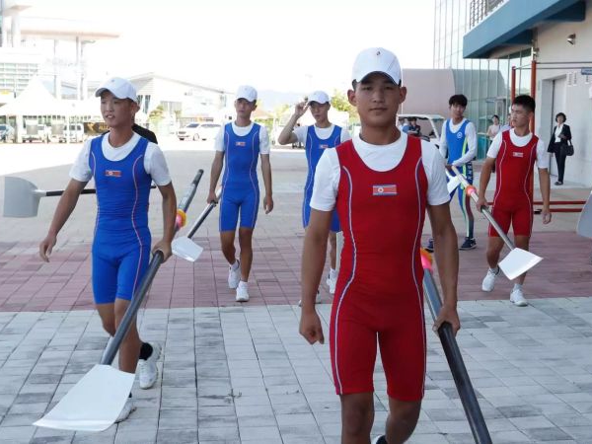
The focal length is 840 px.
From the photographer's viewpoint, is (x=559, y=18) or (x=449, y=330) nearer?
(x=449, y=330)

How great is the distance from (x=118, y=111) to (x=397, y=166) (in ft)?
6.92

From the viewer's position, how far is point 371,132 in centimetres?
333

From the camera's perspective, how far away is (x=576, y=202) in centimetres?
1339

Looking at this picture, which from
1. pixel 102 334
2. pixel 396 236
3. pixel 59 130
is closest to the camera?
pixel 396 236

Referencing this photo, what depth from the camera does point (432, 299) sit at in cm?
375

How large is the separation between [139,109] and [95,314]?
8.28 feet

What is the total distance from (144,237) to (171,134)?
229ft

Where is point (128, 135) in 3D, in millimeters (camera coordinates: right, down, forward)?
(-973, -502, 4901)

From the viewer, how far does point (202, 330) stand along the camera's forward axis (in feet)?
22.1

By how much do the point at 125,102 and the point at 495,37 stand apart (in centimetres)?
2033

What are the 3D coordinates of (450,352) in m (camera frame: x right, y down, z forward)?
(0.59, 0.50, 3.17)

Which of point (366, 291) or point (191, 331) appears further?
point (191, 331)

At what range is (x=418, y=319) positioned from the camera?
3.37 m

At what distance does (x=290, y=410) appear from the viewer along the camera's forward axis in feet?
16.0

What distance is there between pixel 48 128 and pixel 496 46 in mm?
37454

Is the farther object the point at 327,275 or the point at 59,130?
the point at 59,130

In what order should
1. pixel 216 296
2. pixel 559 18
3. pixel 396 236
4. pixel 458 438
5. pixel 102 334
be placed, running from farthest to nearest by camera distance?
pixel 559 18
pixel 216 296
pixel 102 334
pixel 458 438
pixel 396 236

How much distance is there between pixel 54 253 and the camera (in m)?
10.5

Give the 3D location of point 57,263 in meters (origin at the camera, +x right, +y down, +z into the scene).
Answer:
(-2.77, 0.49, 9.81)

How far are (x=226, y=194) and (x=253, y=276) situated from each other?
4.84 feet

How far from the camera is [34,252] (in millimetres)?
10610

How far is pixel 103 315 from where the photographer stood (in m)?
4.98
